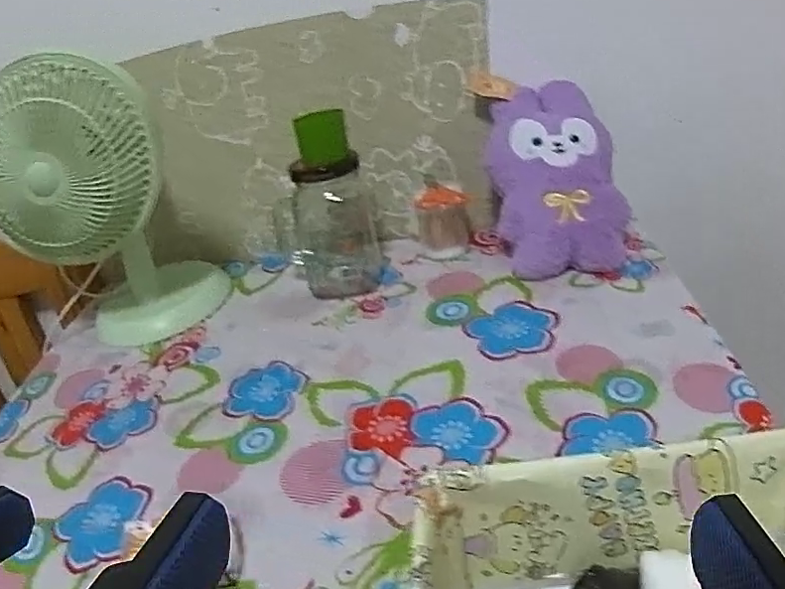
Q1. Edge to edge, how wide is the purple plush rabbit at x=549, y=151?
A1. around 119 millimetres

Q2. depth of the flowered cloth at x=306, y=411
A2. around 472 millimetres

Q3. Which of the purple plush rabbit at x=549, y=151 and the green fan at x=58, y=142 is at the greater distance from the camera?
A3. the purple plush rabbit

